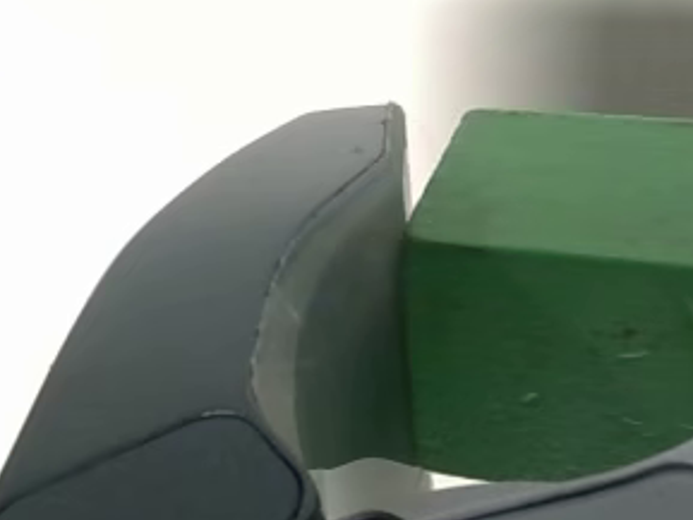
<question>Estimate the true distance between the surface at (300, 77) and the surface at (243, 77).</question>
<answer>1.6 centimetres.</answer>
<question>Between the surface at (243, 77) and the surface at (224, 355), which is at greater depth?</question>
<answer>The surface at (243, 77).</answer>
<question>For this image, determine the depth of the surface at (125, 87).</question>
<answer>26.3 centimetres.</answer>
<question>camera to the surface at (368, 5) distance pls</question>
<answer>23.1 centimetres.</answer>
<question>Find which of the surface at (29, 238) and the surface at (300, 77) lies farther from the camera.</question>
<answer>The surface at (29, 238).</answer>
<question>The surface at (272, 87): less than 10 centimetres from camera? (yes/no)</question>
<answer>No.</answer>
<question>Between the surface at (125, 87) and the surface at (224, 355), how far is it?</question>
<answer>19.8 centimetres.</answer>
